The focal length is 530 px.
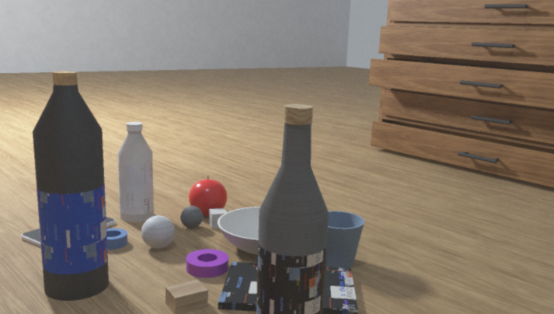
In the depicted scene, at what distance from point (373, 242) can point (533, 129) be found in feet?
2.31

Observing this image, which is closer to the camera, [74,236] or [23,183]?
[74,236]

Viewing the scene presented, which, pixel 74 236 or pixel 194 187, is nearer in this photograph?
pixel 74 236

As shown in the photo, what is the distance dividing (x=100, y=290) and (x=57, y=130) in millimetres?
240

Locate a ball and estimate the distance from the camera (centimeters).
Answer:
(191, 217), 99.9 centimeters

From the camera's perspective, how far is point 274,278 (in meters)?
0.56

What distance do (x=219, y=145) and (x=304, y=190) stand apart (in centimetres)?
122.7

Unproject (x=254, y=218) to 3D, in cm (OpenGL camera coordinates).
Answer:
(-4.3, -11.6, -100.6)

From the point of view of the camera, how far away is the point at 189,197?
107.5cm

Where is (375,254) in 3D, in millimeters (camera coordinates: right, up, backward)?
(174, -172, -927)

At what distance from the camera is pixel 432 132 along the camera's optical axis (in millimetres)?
1581

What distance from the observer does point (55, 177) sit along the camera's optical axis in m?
0.70

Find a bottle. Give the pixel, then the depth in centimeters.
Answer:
(135, 176), 102.4 centimeters

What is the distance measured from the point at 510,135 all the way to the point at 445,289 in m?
0.80

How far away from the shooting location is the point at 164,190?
1.25 meters

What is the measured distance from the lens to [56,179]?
27.57 inches

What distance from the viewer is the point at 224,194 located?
108.1cm

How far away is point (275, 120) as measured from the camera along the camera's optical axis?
7.469ft
